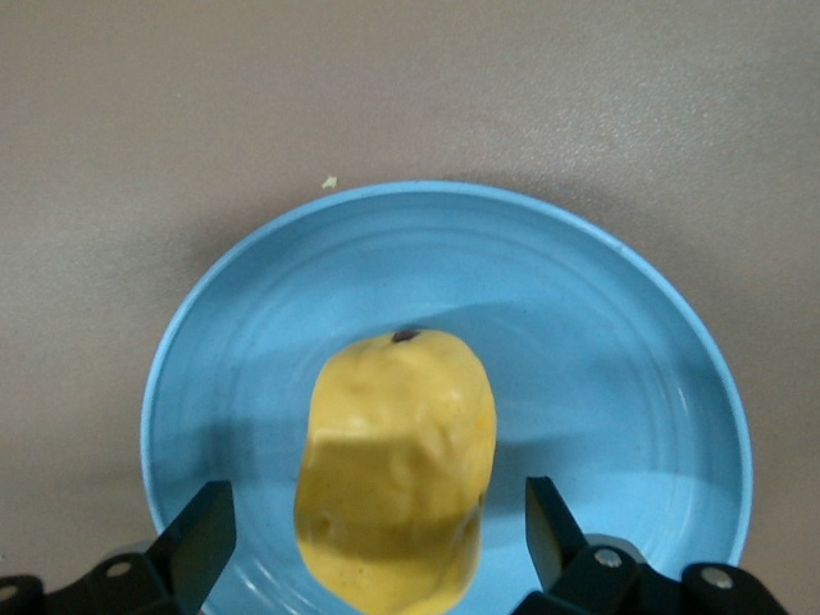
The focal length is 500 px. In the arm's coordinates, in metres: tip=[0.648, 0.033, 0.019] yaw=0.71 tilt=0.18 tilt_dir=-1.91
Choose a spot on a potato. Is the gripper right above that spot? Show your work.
Potato: pixel (399, 464)
Spot straight below the gripper: (380, 490)
Offset right in the picture: about 0.012 m
Offset up in the picture: about 0.024 m
Picture right, in the arm's axes = (cos(yaw), sin(yaw)) = (cos(0.71), sin(0.71)) = (0.758, 0.652)
Picture up, in the arm's axes = (-sin(yaw), cos(yaw)) = (-0.652, 0.758)
Move = offset right * picture right + offset up * picture up = 0.012 * (0.758, 0.652) + 0.024 * (-0.652, 0.758) = (-0.007, 0.026) m
Target = tip + move = (0.648, 0.033) + (-0.007, 0.026) = (0.641, 0.059) m
Length of the move = sqrt((-0.007)^2 + 0.026^2) = 0.027 m
Lined up (within 0.02 m)? 0.027 >= 0.02, so no
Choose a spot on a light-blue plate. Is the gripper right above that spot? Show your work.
Light-blue plate: pixel (604, 347)
Spot straight below the gripper: (380, 490)
Offset right in the picture: about 0.071 m
Offset up in the picture: about 0.047 m
Picture right, in the arm's axes = (cos(yaw), sin(yaw)) = (cos(0.71), sin(0.71)) = (0.758, 0.652)
Picture up, in the arm's axes = (-sin(yaw), cos(yaw)) = (-0.652, 0.758)
Move = offset right * picture right + offset up * picture up = 0.071 * (0.758, 0.652) + 0.047 * (-0.652, 0.758) = (0.023, 0.082) m
Target = tip + move = (0.648, 0.033) + (0.023, 0.082) = (0.671, 0.115) m
Length of the move = sqrt(0.023^2 + 0.082^2) = 0.085 m
Lined up (within 0.02 m)? 0.085 >= 0.02, so no
